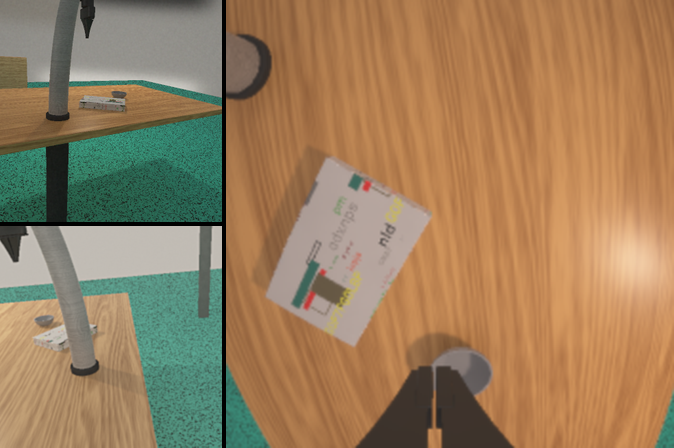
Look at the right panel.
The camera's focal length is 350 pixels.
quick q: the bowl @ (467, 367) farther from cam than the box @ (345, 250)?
Yes.
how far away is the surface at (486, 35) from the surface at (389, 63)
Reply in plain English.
12.5 centimeters
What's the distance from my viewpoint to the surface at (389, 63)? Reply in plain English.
Around 39.7 centimeters.
